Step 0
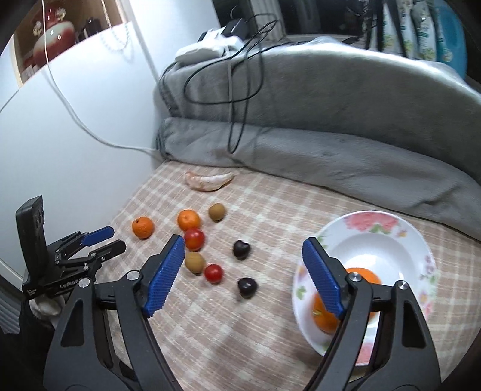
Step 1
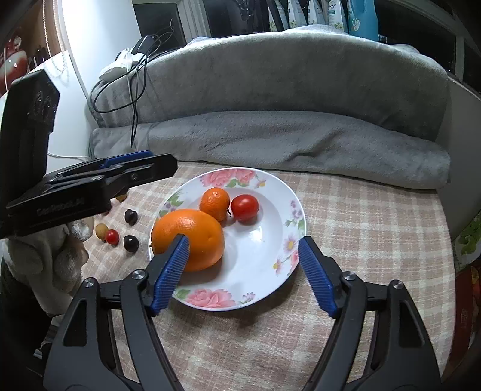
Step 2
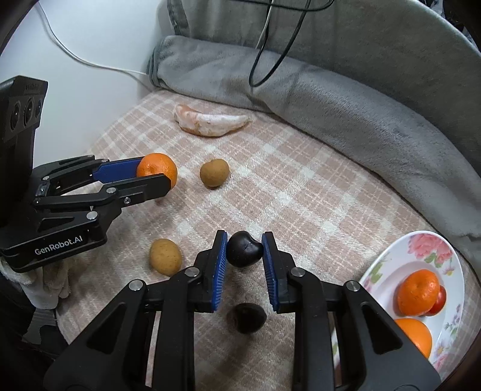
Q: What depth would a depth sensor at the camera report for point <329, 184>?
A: 16.7 centimeters
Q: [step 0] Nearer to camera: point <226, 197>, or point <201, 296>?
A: point <201, 296>
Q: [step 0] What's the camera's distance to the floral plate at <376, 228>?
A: 18.2 centimeters
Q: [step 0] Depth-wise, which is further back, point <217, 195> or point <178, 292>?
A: point <217, 195>
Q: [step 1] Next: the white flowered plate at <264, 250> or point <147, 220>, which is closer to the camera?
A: the white flowered plate at <264, 250>
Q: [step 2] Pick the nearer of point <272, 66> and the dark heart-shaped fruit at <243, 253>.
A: the dark heart-shaped fruit at <243, 253>
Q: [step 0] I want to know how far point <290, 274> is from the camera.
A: 20.2 centimeters
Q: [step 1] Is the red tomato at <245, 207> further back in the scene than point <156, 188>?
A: no
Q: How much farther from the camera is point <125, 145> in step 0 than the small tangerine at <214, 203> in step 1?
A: 16.7 centimeters
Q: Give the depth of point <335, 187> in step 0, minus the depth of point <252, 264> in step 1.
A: 7.0 centimeters
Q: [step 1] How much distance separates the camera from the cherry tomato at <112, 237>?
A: 22.8 centimeters
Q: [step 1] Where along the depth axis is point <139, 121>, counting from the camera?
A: 37.7 centimeters
